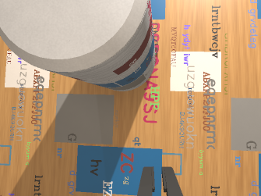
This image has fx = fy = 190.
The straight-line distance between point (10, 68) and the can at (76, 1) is 178 millimetres.
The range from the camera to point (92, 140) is 195 millimetres.
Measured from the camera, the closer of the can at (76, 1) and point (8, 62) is the can at (76, 1).
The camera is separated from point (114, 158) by 191 millimetres.
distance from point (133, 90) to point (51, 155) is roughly 108 millimetres
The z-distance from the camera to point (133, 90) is 190 millimetres.
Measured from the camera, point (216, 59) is 177 millimetres away.
